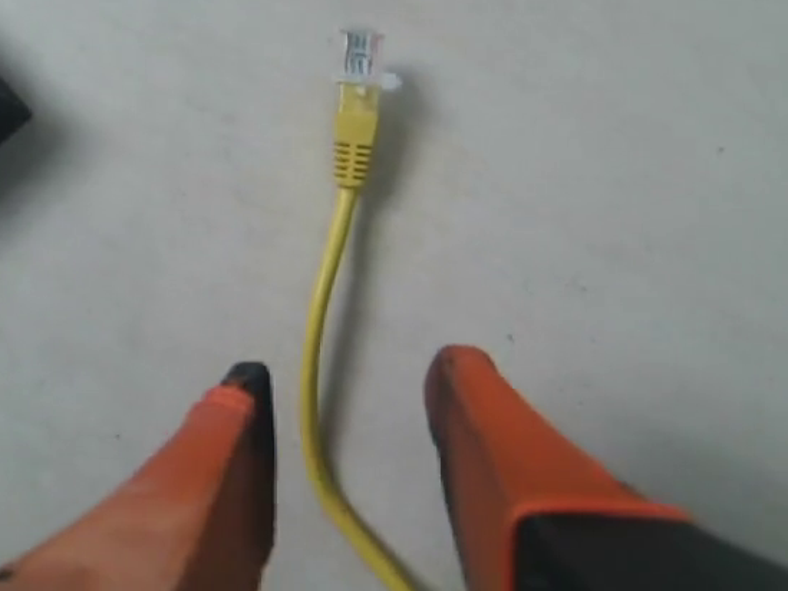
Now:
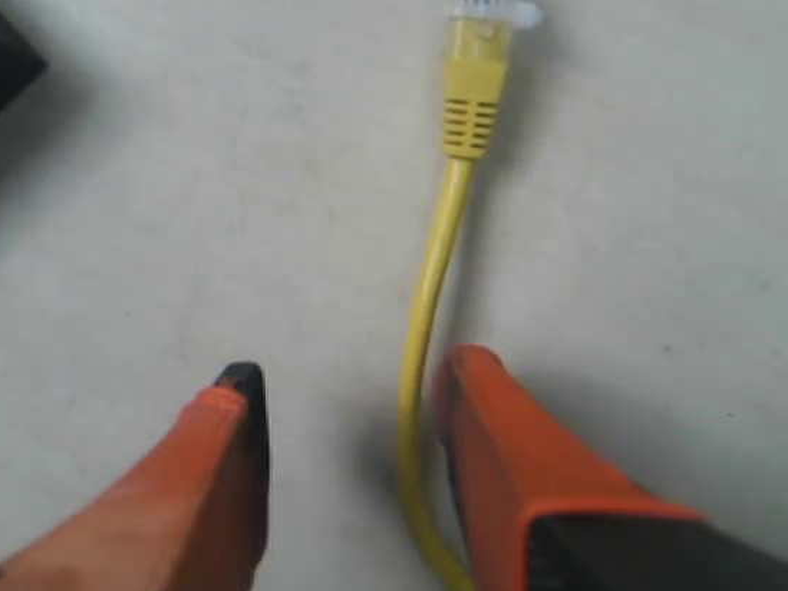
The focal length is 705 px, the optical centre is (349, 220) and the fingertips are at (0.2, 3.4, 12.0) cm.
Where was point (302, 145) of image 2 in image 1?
[229, 179]
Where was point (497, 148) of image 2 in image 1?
[375, 181]
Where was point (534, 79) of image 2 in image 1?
[406, 132]
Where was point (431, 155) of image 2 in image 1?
[326, 186]
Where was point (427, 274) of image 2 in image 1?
[320, 278]
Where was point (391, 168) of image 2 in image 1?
[296, 196]
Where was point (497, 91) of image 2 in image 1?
[370, 136]
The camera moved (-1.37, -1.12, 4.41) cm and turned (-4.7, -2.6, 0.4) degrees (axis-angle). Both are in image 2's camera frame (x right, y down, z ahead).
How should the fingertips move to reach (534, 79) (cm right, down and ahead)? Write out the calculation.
In image 1: (406, 132)
Lens distortion: small
With the camera's turn undone = (406, 132) rotated by (4.7, 2.6, -0.4) degrees = (439, 71)
Disparity in x = 439 − 534 = -95 px
Pixels from centre = 439 − 349 = 90 px
Depth = (focal length × move right − pixels from centre × move ahead) ÷ disparity = (705 × (-1.37) − 90 × 4.41) ÷ (-95) = (-965.85 − 396.9) ÷ (-95) = -1362.75 ÷ (-95) = 14.3 cm
Right of the camera = (x − centre x) × depth ÷ focal length = (534 − 349) × 14.3 ÷ 705 = 3.8 cm
Down from the camera = (y − centre y) × depth ÷ focal length = (79 − 220) × 14.3 ÷ 705 = -2.9 cm
Offset = (right, down, depth) − fingertips = (3.8, -2.9, 14.3) − (0.2, 3.4, 12.0) = (3.6, -6.3, 2.3) cm
Between the fingers? no
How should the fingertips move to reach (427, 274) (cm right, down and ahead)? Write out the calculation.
In image 1: (320, 278)
Lens distortion: small
With the camera's turn undone = (320, 278) rotated by (4.7, 2.6, -0.4) degrees = (352, 220)
Disparity in x = 352 − 427 = -75 px
Pixels from centre = 352 − 349 = 3 px
Depth = (focal length × move right − pixels from centre × move ahead) ÷ disparity = (705 × (-1.37) − 3 × 4.41) ÷ (-75) = (-965.85 − 13.23) ÷ (-75) = -979.08 ÷ (-75) = 13.1 cm
Right of the camera = (x − centre x) × depth ÷ focal length = (427 − 349) × 13.1 ÷ 705 = 1.4 cm
Down from the camera = (y − centre y) × depth ÷ focal length = (274 − 220) × 13.1 ÷ 705 = 1.0 cm
Offset = (right, down, depth) − fingertips = (1.4, 1.0, 13.1) − (0.2, 3.4, 12.0) = (1.2, -2.4, 1.1) cm
Between the fingers? no
